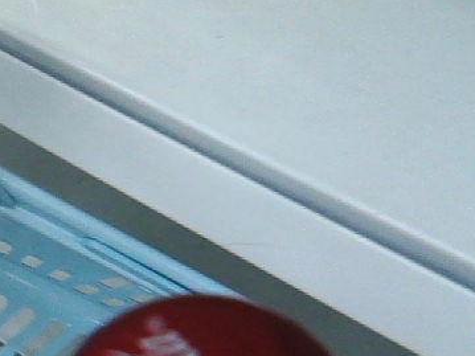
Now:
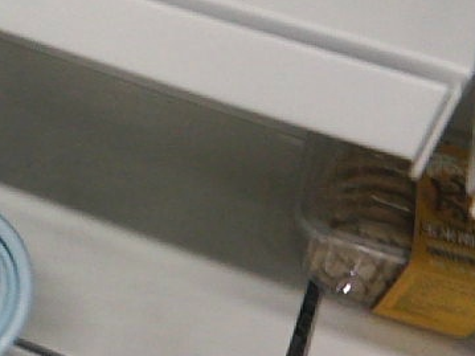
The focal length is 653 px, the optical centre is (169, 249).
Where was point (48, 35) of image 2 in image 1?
[360, 317]
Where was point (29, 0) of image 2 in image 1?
[347, 281]
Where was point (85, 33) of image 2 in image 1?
[411, 331]
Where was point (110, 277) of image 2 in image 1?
out of view
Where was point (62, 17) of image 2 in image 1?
[386, 309]
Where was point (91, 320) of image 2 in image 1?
out of view
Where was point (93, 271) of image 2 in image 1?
out of view
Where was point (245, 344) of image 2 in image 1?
out of view
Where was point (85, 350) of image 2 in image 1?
out of view
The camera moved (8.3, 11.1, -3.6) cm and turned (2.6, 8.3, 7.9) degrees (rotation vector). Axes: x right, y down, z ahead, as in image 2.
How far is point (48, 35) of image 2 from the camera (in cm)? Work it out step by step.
Same point in image 1: (360, 317)
Lens distortion: small
Without the rotation = (360, 317) rotated by (-2.6, -8.3, -7.9) degrees = (271, 325)
Parallax in y = 325 − 35 = 290 px
Pixels from centre = 325 − 249 = 76 px
Depth = (focal length × move down − pixels from centre × move ahead) / parallax = (653 × 11.1 − 76 × (-3.6)) / 290 = (7248.3 − (-273.6)) / 290 = 7521.9 / 290 = 25.9 cm
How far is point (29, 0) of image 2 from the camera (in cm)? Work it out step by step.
Same point in image 1: (347, 281)
Lens distortion: small
Without the rotation = (347, 281) rotated by (-2.6, -8.3, -7.9) degrees = (254, 292)
Parallax in y = 292 − 0 = 292 px
Pixels from centre = 292 − 249 = 43 px
Depth = (focal length × move down − pixels from centre × move ahead) / parallax = (653 × 11.1 − 43 × (-3.6)) / 292 = (7248.3 − (-154.8)) / 292 = 7403.1 / 292 = 25.4 cm
